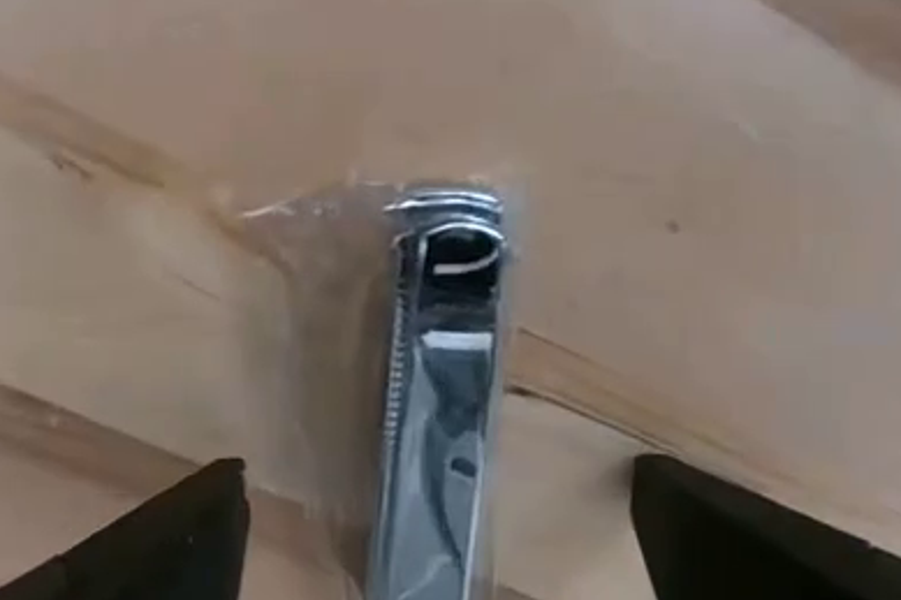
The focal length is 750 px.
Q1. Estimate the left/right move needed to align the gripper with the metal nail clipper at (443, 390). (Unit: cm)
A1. Left 0.3 centimeters.

